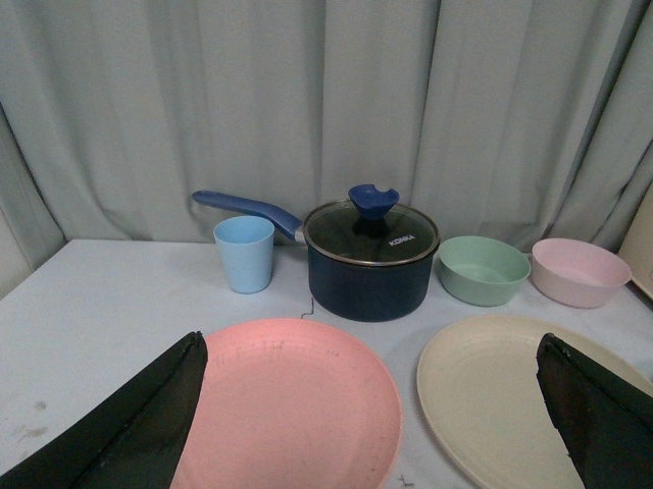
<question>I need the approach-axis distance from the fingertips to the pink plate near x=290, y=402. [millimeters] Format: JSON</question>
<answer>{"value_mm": 189}</answer>
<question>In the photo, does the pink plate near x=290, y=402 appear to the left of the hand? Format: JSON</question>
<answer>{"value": true}</answer>
